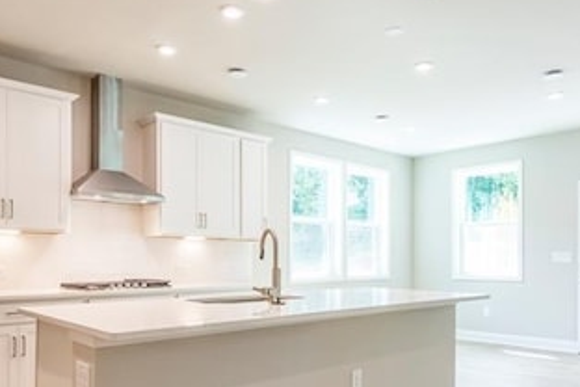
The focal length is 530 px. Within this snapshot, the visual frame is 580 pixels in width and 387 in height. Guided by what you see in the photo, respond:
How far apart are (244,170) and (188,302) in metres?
2.70

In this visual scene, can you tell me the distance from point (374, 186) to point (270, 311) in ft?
18.0

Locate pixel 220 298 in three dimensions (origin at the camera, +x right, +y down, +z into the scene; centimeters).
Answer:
(-44, 68, 332)

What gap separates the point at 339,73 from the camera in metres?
4.61

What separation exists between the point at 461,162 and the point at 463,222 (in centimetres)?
86

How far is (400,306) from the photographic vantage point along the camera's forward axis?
2947 millimetres

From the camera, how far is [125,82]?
4.94 metres

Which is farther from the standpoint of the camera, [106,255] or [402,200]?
[402,200]

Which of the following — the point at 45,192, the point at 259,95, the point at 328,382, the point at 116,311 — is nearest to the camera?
the point at 116,311

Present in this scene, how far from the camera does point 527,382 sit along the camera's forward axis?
186 inches

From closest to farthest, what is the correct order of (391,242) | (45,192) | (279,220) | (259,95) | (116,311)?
(116,311) < (45,192) < (259,95) < (279,220) < (391,242)

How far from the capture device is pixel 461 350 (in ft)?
20.9

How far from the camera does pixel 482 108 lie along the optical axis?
567 centimetres

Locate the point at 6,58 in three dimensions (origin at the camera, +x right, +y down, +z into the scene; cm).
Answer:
(-222, -103, 430)

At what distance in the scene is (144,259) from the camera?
5006mm

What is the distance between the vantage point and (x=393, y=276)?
7.76 metres

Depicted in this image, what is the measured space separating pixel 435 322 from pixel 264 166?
2754 millimetres

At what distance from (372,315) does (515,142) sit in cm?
491

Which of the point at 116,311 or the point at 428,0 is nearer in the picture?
the point at 116,311

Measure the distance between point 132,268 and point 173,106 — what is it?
1.66 metres

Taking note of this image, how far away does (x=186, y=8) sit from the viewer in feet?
11.3

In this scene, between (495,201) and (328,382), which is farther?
(495,201)

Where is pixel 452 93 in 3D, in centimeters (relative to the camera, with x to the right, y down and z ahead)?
(156, -93, 517)
